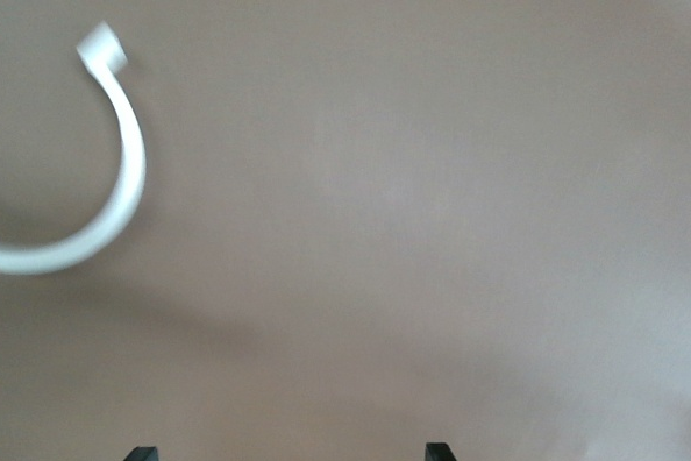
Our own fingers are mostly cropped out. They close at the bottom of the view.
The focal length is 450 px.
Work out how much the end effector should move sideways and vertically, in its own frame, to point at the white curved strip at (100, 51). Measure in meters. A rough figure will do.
left 0.13, then up 0.20
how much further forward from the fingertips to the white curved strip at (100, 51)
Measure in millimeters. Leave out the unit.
141
